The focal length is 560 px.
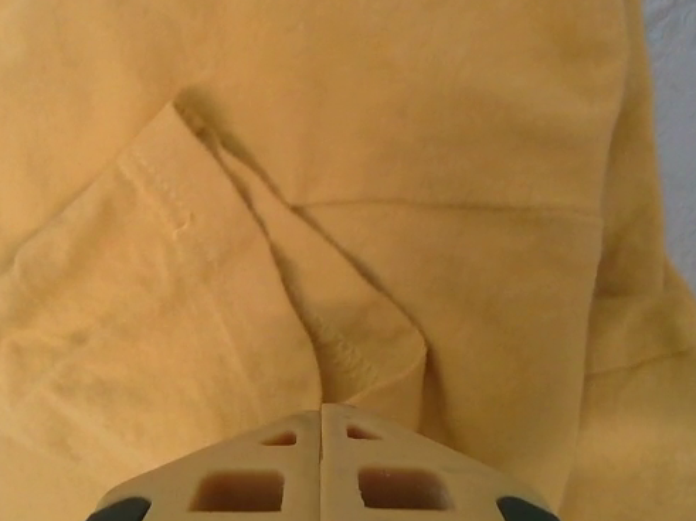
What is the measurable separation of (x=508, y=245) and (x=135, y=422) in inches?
4.04

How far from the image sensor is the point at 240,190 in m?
0.139

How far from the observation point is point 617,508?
0.137 m

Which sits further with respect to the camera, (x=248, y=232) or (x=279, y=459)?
(x=248, y=232)

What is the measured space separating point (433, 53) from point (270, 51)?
0.131 feet

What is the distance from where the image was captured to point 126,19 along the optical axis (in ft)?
0.451

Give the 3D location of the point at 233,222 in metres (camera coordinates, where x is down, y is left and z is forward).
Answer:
(-0.009, 0.029, 0.138)

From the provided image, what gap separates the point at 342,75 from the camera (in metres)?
0.131

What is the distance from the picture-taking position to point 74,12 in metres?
0.138

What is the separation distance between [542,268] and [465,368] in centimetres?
2.9

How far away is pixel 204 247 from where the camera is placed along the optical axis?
5.40 inches

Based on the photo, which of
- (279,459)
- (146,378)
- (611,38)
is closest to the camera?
(279,459)

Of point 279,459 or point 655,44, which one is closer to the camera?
point 279,459

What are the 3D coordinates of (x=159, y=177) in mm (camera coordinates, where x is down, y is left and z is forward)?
(-21, 48, 139)

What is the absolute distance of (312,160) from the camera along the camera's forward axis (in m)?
0.135

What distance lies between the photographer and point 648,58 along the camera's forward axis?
13.2cm

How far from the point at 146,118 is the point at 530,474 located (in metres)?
0.127

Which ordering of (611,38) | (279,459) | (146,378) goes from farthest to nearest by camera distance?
(146,378) → (611,38) → (279,459)

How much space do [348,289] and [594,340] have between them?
0.062 m

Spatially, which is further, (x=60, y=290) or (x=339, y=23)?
(x=60, y=290)

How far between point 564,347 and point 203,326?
86 mm

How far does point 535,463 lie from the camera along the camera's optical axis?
12.9 cm

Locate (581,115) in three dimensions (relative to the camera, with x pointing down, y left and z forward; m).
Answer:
(-0.032, -0.051, 0.122)
